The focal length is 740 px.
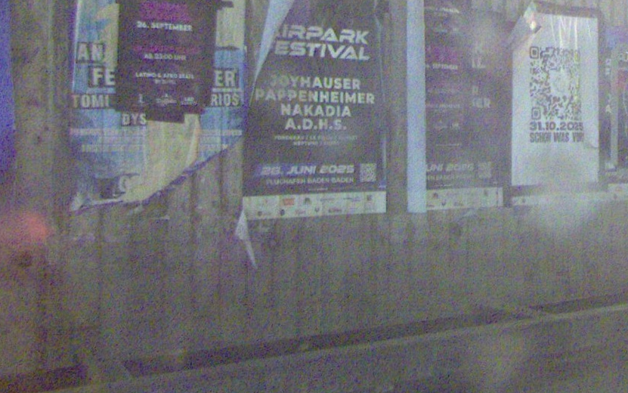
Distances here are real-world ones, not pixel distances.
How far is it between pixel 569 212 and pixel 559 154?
29 centimetres

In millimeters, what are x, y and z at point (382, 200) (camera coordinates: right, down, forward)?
(286, 16, 3030)

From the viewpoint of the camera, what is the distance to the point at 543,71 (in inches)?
131

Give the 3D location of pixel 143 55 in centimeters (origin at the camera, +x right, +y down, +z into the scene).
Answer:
(-57, -46, 257)

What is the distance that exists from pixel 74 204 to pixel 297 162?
79 centimetres

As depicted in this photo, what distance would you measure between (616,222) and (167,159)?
2.26m

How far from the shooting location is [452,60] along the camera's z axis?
312 centimetres

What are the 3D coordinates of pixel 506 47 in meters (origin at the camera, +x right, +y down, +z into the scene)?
(0.88, -0.65, 3.26)

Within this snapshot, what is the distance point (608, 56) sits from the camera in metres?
3.53

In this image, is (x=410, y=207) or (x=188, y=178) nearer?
(x=188, y=178)

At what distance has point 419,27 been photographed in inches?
119

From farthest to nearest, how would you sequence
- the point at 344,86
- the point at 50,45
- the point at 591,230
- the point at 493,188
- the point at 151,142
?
1. the point at 591,230
2. the point at 493,188
3. the point at 344,86
4. the point at 151,142
5. the point at 50,45

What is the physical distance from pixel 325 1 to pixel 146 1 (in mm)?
660

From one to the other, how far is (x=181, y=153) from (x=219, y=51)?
370mm

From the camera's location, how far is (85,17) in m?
2.51

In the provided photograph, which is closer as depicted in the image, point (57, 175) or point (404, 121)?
point (57, 175)

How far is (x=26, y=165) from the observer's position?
8.15 ft

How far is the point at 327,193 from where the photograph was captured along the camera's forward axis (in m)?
2.92

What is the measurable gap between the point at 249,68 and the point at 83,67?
0.55 metres

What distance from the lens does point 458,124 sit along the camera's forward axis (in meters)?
3.14

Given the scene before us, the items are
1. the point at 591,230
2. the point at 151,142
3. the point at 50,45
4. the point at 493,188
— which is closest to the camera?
the point at 50,45

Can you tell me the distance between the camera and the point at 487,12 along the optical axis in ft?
10.3

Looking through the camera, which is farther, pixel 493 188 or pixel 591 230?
pixel 591 230
